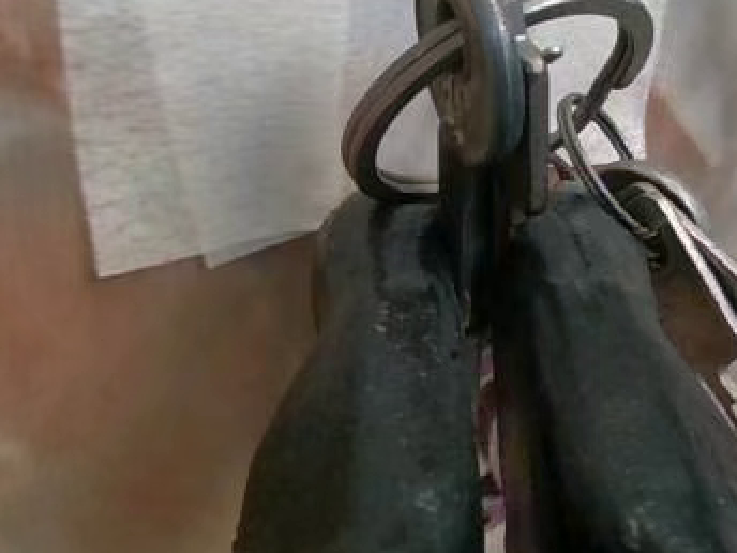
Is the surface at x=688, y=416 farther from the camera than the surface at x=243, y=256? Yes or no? No.
